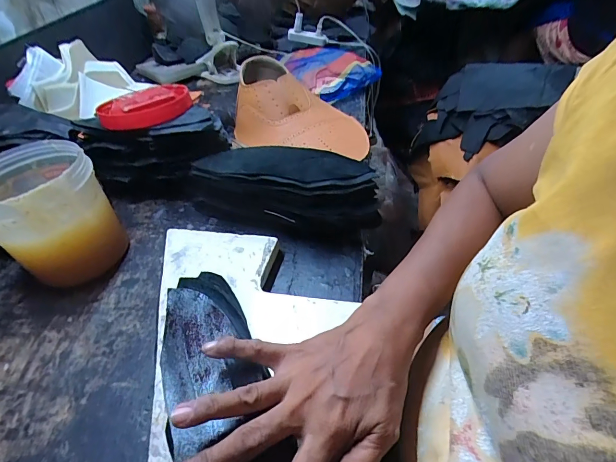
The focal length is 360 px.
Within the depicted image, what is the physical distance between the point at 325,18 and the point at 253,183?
612 mm

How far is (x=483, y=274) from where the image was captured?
8.17 inches

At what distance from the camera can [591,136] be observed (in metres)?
0.17

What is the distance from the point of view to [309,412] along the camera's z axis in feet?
0.78

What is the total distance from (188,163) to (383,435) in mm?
407

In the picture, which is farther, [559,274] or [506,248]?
[506,248]

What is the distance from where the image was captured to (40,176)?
0.45 metres

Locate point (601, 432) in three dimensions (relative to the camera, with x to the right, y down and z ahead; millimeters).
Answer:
(119, 81, 140)

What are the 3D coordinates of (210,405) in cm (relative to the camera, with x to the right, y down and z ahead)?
(-6.1, 11.1, 23.4)

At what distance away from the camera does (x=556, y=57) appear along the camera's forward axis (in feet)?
4.16

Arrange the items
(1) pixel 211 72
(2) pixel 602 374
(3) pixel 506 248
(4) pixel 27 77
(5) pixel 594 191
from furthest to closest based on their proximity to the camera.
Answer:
(1) pixel 211 72 > (4) pixel 27 77 > (3) pixel 506 248 > (5) pixel 594 191 > (2) pixel 602 374

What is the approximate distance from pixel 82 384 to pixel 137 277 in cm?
12.7

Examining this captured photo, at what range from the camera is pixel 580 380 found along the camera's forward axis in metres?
0.15

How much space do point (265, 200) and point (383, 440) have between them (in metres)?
0.28

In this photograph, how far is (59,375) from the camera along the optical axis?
356mm

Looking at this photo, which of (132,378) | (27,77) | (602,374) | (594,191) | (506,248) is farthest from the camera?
(27,77)

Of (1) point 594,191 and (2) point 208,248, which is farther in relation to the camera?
(2) point 208,248

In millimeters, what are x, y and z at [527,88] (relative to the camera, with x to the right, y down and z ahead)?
(560, -364, 894)

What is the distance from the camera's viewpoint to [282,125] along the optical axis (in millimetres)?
601

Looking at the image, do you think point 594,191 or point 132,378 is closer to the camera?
point 594,191

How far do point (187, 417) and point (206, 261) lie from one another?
20.4 centimetres

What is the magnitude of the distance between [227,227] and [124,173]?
168 mm

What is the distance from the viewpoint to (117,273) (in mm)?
448
